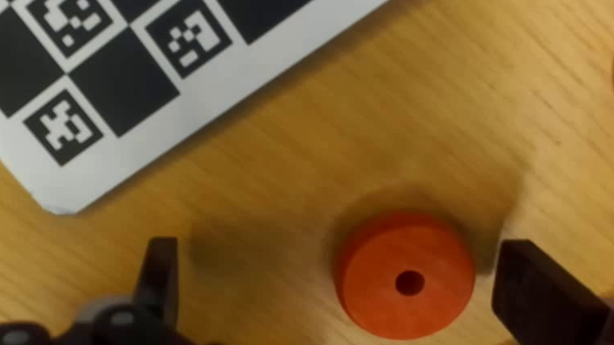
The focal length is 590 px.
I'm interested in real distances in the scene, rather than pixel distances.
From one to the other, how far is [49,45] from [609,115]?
142 mm

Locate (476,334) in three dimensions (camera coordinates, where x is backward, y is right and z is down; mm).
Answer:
(-185, 50, 48)

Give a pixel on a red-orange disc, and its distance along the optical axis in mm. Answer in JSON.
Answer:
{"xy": [407, 304], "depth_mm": 168}

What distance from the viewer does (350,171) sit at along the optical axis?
6.43 inches

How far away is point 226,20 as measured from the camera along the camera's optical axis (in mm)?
136

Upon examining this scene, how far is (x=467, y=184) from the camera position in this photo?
0.17 metres

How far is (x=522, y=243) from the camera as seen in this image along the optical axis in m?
0.16

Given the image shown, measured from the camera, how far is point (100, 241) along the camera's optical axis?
0.536 ft

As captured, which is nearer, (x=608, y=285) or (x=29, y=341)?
(x=29, y=341)

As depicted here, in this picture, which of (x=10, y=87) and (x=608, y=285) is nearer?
(x=10, y=87)

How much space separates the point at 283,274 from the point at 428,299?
0.04 meters

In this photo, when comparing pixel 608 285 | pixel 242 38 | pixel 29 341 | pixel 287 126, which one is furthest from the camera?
pixel 608 285

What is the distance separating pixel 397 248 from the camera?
6.37 inches

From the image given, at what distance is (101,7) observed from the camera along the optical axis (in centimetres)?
13.3

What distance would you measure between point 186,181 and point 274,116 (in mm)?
30

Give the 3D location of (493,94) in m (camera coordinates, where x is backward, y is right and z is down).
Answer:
(-0.160, 0.047, -0.020)

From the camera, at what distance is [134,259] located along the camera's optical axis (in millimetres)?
166

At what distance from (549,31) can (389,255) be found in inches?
2.68
